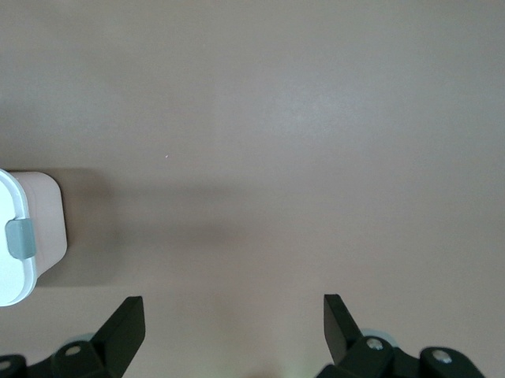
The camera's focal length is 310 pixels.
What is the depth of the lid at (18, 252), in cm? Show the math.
Actual span ≈ 19.8 cm
Opposite edges: (18, 183), (18, 301)
Span in pixels = 301 − 183 = 118 px
Depth = focal length × actual span / span in pixels = 310 × 19.8 / 118 = 52.0 cm
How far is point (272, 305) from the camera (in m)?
0.66
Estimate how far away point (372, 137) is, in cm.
60.1
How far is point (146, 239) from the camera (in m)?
0.64
